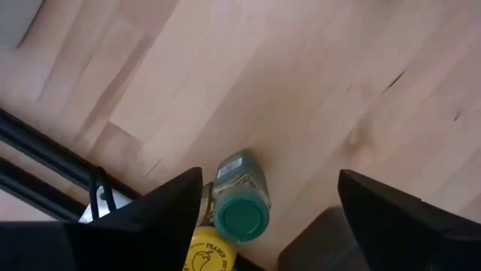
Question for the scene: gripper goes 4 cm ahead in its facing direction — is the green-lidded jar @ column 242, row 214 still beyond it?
yes
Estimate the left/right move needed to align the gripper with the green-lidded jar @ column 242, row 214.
left: 1.1 cm
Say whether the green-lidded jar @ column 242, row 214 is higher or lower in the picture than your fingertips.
lower
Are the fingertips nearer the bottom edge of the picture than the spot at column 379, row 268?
no
